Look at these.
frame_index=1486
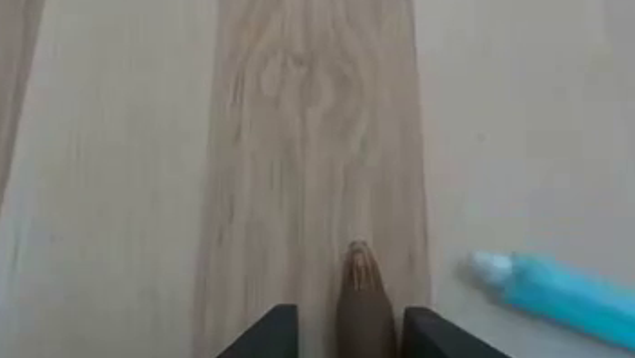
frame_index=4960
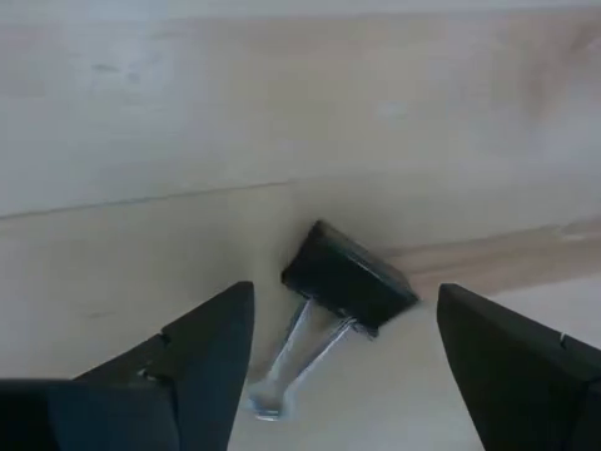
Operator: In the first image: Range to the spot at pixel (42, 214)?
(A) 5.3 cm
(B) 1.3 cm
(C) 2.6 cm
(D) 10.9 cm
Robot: (D)
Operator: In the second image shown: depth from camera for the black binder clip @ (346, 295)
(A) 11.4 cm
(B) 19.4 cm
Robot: (A)
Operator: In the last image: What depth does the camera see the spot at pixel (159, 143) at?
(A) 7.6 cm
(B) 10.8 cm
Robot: (B)
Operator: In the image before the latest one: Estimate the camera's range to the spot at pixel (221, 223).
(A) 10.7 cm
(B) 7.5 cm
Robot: (A)
